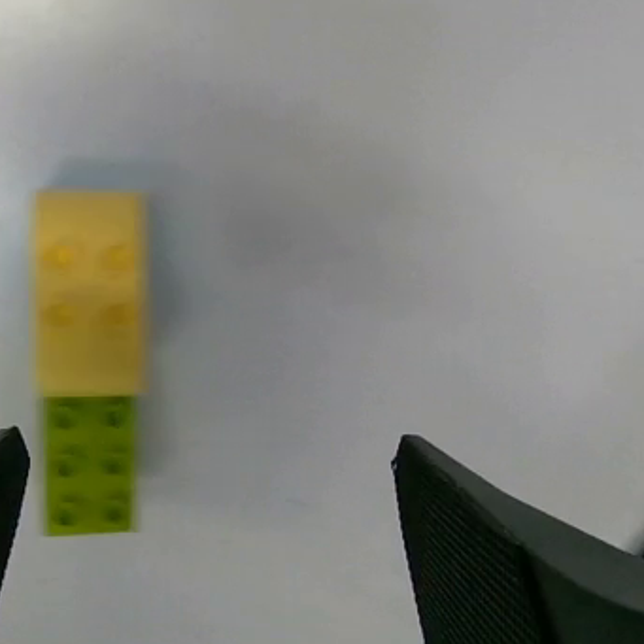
> From the wrist camera's view, if the gripper slides left, is it moving toward or away from the green two-by-four studded plastic brick at 91,431?
toward
> Sweeping your gaze down the frame from its upper edge, which would you notice first, the green two-by-four studded plastic brick at 91,431 or the yellow brick at 91,233?
the yellow brick
> Would the green two-by-four studded plastic brick at 91,431 be on the left or right hand side of a person facing the camera head-on?
right
